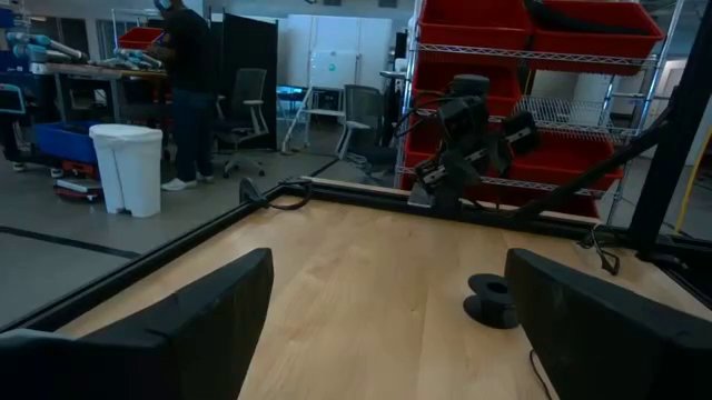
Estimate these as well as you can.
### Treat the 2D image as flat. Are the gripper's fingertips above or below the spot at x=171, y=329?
above

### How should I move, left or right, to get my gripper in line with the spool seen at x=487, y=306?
right

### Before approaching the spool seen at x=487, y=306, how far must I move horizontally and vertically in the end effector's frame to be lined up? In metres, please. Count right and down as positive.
[0.138, 0.198]

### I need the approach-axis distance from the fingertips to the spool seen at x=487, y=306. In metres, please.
0.252

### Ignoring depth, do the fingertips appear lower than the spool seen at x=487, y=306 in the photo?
no

